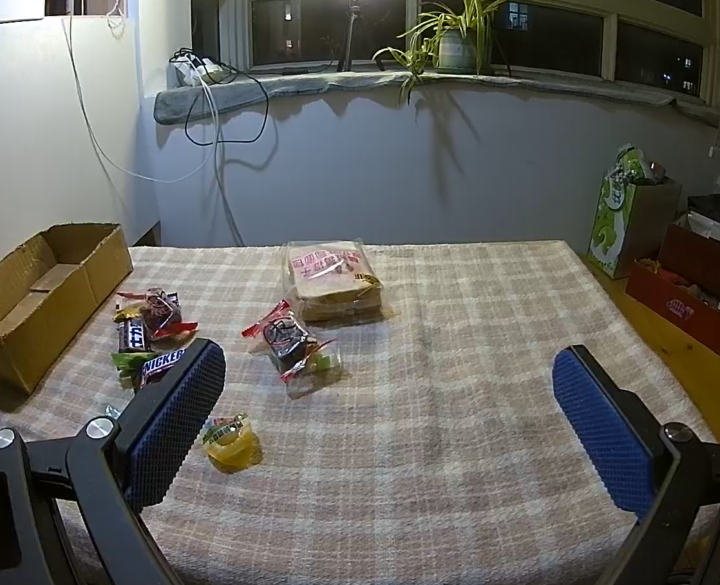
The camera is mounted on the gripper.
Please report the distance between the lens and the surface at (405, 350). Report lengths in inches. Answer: About 13.7 inches
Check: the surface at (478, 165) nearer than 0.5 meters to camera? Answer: Nope
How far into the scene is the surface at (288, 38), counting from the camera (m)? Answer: About 1.331 meters
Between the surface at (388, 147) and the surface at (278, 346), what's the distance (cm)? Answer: About 62.7 centimeters
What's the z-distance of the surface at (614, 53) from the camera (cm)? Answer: About 122.5 centimeters
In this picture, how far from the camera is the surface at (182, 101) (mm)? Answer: About 765 millimeters
